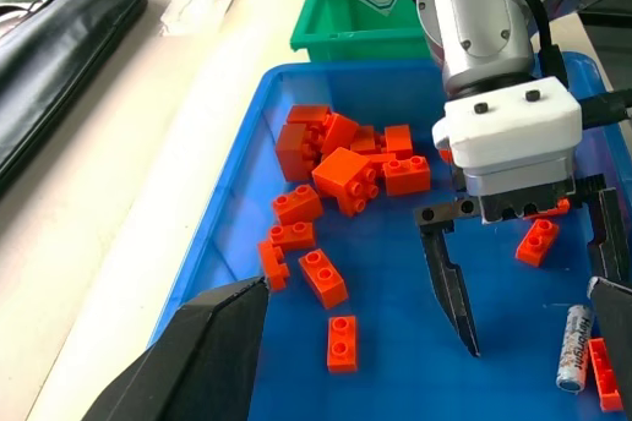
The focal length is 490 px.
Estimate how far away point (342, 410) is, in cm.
24.5
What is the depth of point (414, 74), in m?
0.343
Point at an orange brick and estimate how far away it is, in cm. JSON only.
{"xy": [299, 206], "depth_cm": 31.3}
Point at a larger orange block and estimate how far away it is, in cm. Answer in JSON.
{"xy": [321, 274], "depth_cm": 27.5}
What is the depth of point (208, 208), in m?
0.262
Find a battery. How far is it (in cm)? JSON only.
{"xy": [571, 372], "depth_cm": 23.4}
